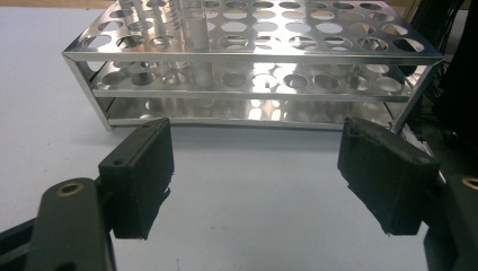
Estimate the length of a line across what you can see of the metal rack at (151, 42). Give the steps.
Physical size ≈ 23.7 cm
Edges: (68, 62), (434, 67)
Size in the image = √((434 − 68)² + (67 − 62)²) = 366 px
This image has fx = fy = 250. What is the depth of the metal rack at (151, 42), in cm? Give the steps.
Distance = focal length × physical size ÷ size in the image = 250 × 23.7 ÷ 366 = 16.2 cm
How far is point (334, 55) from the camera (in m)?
0.151
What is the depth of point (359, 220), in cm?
15.6
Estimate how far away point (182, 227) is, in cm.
15.3
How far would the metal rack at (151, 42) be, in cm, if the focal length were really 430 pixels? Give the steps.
Distance = focal length × physical size ÷ size in the image = 430 × 23.7 ÷ 366 = 27.8 cm
